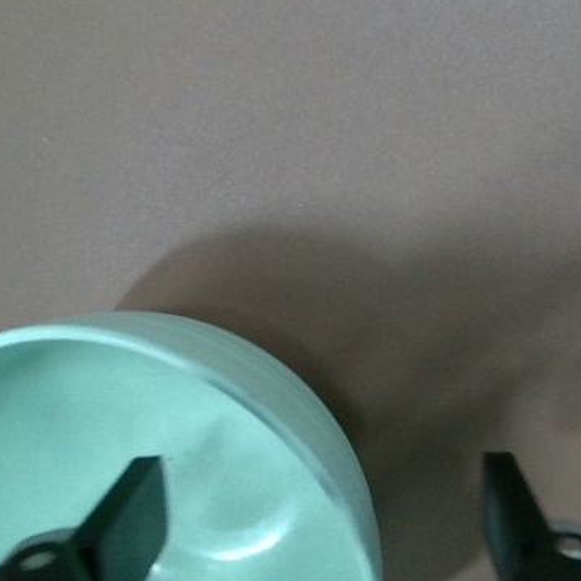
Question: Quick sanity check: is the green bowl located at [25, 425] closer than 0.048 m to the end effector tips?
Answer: No

